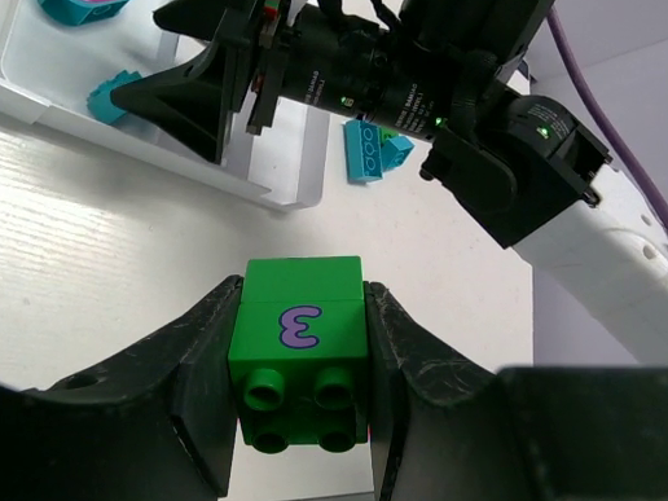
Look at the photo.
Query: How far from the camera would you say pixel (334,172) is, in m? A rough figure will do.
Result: Pixel (334,172) sits about 0.53 metres away.
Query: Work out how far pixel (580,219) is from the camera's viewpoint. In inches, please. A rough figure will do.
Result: Roughly 11 inches from the viewpoint.
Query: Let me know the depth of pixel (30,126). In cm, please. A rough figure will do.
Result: 33 centimetres.
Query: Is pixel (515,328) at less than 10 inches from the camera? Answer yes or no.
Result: No
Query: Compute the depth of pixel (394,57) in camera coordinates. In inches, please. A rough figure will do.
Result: Somewhere near 11 inches.
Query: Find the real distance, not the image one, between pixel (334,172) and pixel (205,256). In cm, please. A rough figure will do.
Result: Straight line: 18 centimetres.
